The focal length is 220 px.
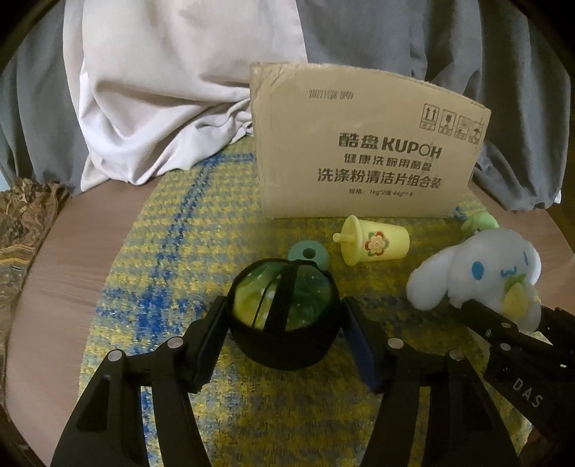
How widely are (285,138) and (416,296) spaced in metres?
0.156

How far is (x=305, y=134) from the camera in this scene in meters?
0.157

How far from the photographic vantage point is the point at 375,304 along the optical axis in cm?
16.2

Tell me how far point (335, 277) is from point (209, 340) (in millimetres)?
127

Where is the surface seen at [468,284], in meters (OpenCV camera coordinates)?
(0.121, 0.027, 0.106)

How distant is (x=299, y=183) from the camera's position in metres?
0.192

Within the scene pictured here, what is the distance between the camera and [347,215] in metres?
0.223

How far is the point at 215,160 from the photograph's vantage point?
34.2cm

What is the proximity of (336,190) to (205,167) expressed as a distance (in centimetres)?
23.0

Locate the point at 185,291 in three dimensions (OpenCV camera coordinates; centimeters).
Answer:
(-8.6, 4.2, 17.6)

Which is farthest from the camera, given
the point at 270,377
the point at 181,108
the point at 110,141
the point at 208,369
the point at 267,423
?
the point at 181,108

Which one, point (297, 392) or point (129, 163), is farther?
point (129, 163)

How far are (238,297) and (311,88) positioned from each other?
0.144m

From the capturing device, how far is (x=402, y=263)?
187 mm

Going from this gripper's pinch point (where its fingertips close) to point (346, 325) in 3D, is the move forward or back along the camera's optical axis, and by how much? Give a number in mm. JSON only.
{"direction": "back", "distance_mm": 33}

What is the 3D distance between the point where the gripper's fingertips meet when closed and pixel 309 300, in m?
0.039

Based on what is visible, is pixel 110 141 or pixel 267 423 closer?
pixel 267 423

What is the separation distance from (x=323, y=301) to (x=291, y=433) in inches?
3.73

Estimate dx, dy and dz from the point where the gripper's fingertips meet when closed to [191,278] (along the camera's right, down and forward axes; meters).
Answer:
(-0.084, -0.003, 0.056)

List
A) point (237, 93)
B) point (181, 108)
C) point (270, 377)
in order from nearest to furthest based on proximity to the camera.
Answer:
point (270, 377)
point (181, 108)
point (237, 93)

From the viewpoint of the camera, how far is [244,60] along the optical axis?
0.264 metres

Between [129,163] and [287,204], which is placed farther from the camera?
[129,163]

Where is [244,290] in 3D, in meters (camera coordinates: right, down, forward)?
(-0.019, 0.022, 0.102)

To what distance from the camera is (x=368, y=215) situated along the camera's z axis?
223 millimetres

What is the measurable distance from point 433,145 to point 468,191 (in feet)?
0.706

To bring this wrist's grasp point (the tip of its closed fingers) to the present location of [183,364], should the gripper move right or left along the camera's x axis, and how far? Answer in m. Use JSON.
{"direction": "left", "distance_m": 0.036}

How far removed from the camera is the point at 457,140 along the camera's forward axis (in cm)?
14.5
